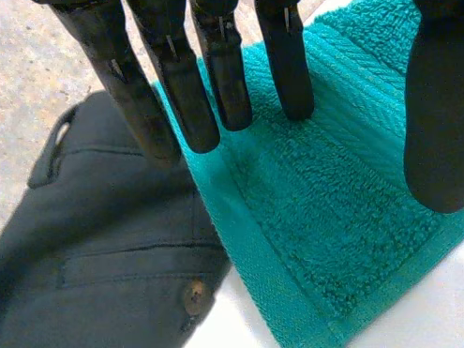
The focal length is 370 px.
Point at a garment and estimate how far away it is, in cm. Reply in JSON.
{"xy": [102, 272], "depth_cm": 16.9}
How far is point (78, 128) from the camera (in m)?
0.187
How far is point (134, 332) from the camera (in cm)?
16.1
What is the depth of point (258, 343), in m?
0.151
